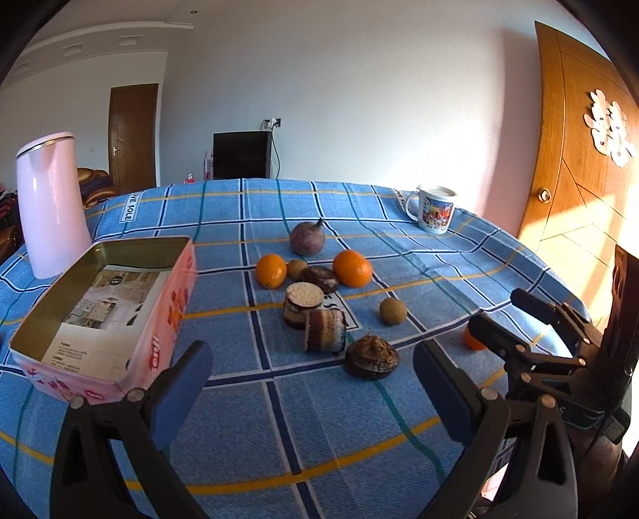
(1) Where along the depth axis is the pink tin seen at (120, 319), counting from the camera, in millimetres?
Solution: 183 mm
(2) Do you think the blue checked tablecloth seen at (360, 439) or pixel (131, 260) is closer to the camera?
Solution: the blue checked tablecloth seen at (360, 439)
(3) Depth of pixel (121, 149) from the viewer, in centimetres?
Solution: 271.2 cm
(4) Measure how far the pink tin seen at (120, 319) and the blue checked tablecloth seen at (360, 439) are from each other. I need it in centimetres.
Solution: 23.5 cm
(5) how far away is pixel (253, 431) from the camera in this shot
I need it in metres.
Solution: 0.126 m
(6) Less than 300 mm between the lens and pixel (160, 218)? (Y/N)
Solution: N
